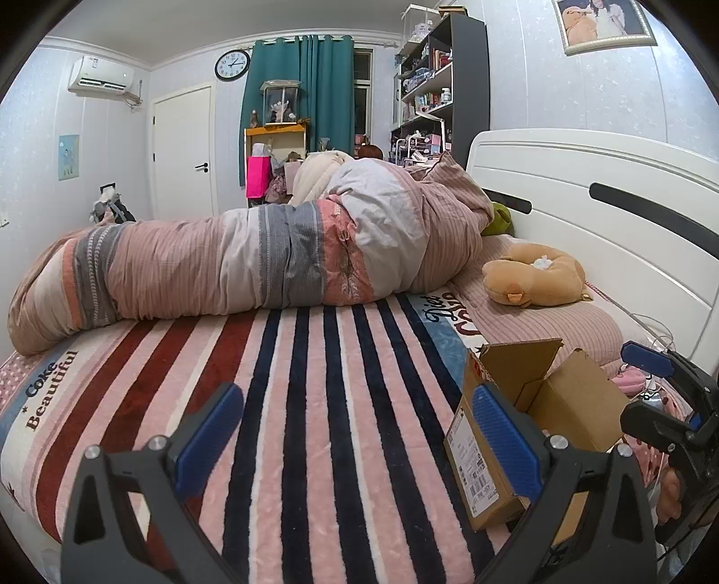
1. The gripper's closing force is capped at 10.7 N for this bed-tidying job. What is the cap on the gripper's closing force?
10.7 N
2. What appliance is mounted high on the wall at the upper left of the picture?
An air conditioner
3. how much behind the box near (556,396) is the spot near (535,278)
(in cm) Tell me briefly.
Just about 24.7 cm.
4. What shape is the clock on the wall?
The clock is round.
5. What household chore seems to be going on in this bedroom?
Tidying the bed
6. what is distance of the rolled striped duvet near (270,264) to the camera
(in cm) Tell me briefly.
That's 59.6 cm.
